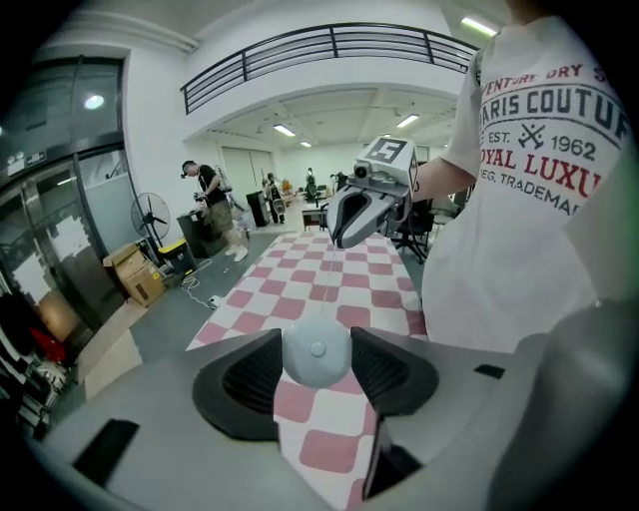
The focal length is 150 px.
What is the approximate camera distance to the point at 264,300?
0.433m

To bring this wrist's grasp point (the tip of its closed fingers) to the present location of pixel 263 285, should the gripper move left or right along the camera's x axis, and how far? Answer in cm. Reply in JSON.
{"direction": "left", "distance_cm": 18.5}

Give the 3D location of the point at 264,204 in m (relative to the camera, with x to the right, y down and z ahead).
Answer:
(-1.493, -1.546, 4.151)

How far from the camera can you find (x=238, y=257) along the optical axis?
2.308m

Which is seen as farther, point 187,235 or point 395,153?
point 187,235

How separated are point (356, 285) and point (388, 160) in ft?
1.151

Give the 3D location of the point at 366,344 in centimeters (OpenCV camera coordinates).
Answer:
(2.9, 5.0, 7.6)

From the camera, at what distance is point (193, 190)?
2.402 metres

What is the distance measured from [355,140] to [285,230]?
4.876 m

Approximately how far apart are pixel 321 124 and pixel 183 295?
16.719 feet

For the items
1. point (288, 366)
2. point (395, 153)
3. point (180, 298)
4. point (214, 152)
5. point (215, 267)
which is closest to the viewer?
point (288, 366)

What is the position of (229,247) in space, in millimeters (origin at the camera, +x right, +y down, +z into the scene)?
(-1685, -193, 2721)

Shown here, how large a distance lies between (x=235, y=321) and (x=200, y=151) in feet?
13.305

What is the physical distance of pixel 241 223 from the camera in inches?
132.79

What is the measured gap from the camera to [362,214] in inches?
7.47

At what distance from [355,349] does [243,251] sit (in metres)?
2.717

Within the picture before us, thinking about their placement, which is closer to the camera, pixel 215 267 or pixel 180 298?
pixel 180 298

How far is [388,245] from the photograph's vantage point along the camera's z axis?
2.078 ft

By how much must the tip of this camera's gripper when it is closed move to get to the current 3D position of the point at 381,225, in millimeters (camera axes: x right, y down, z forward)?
(87, -99, 93)

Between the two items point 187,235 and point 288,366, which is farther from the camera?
point 187,235

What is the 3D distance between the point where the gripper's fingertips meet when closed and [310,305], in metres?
0.304

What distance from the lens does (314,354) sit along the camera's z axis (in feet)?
0.280

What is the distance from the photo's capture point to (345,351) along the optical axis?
0.088 m

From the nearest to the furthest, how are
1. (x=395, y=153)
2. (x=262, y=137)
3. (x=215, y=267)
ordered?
(x=395, y=153), (x=215, y=267), (x=262, y=137)

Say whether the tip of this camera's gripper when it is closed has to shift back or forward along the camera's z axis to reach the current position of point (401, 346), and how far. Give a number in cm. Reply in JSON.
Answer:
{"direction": "back", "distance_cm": 4.9}

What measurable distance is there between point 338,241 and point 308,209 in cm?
241.7

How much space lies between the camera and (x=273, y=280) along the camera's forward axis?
0.512m
